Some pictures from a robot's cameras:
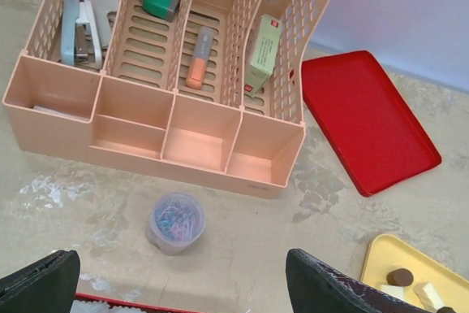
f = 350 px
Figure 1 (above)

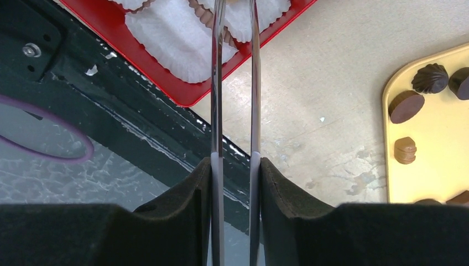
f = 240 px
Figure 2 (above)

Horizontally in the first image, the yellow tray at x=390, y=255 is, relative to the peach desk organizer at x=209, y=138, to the right.
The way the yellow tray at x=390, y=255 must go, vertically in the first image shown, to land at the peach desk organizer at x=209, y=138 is up.
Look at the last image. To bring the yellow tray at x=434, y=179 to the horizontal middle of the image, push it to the left.
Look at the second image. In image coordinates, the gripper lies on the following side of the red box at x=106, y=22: right.
